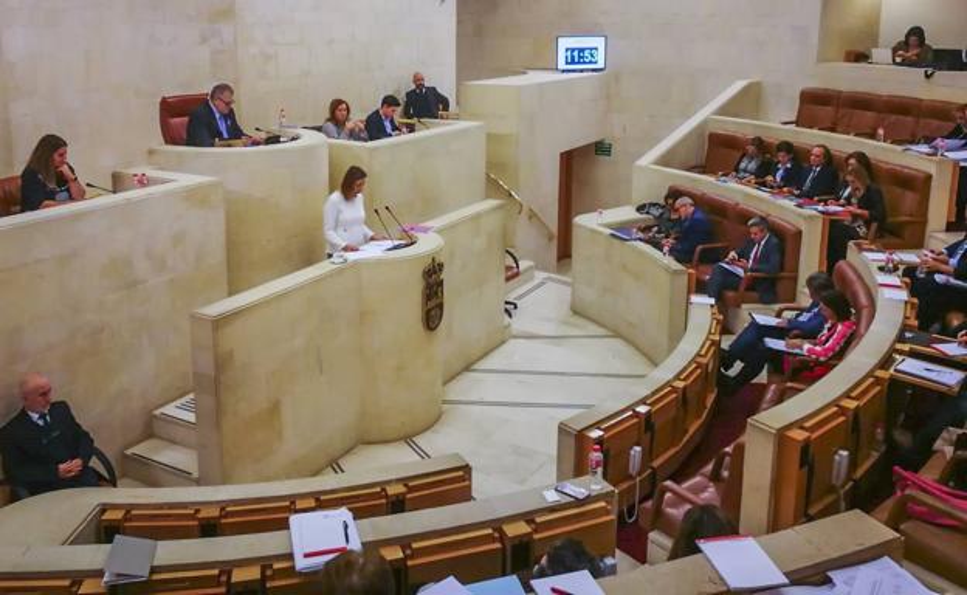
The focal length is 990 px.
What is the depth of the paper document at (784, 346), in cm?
641.4
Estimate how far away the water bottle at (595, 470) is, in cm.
499.2
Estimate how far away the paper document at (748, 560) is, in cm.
322.3
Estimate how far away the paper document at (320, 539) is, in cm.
352.0
